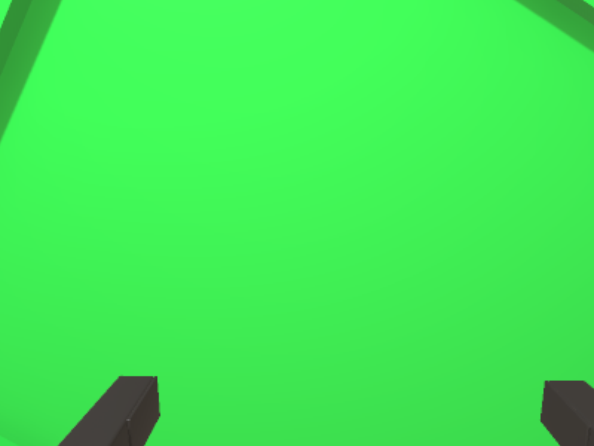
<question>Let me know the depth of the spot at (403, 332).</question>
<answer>17.8 cm</answer>
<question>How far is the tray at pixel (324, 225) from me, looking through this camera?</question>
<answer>17.2 cm</answer>
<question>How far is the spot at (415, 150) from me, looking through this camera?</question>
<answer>16.5 cm</answer>
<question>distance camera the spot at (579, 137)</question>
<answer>16.1 cm</answer>
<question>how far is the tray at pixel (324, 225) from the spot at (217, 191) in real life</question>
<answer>4.1 cm</answer>
